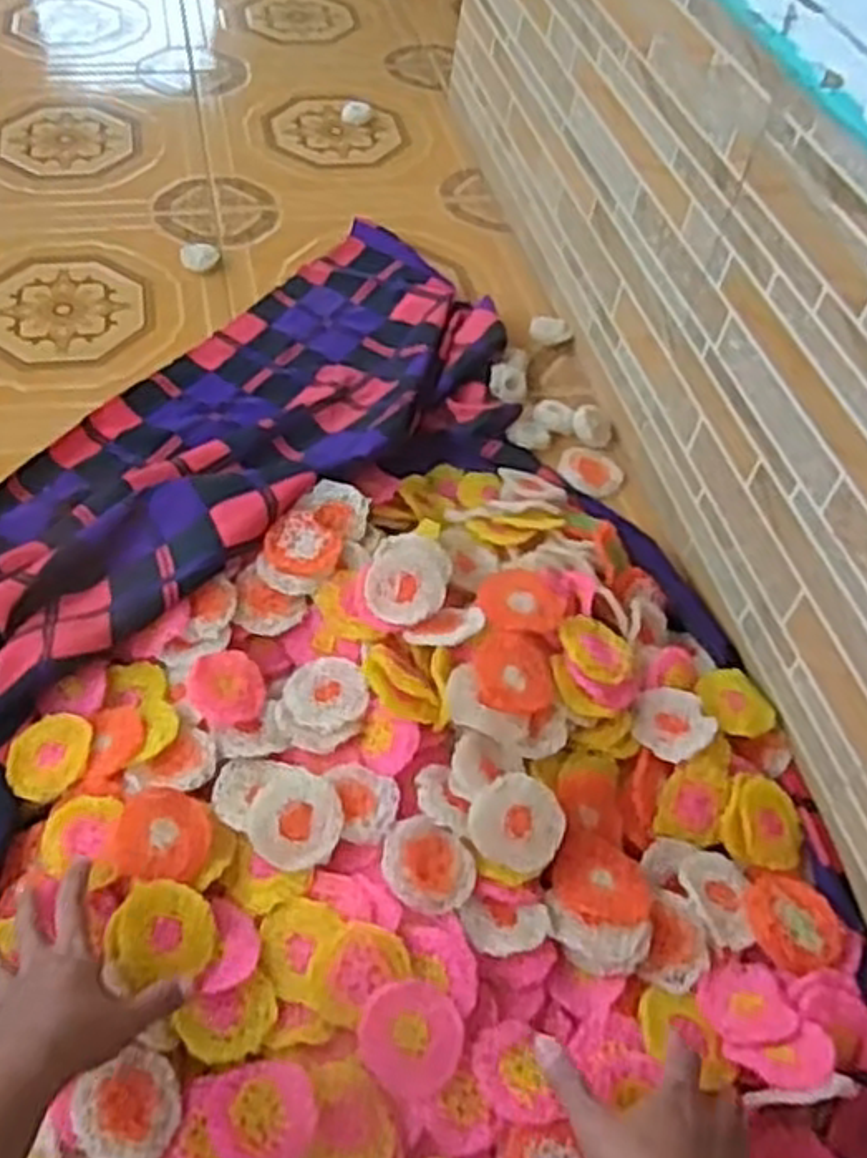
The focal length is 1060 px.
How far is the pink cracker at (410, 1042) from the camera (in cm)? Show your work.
Edges: (410, 979), (410, 1105)
True span ~ 7.9 cm
Span in the image = 1105 - 979 = 126 px
Depth = focal length * true span / span in the image = 1060 * 7.9 / 126 = 66.5 cm
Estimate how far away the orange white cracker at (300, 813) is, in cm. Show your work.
Edges: (292, 766), (292, 873)
True span ~ 7.6 cm
Span in the image = 873 - 766 = 107 px
Depth = focal length * true span / span in the image = 1060 * 7.6 / 107 = 75.3 cm
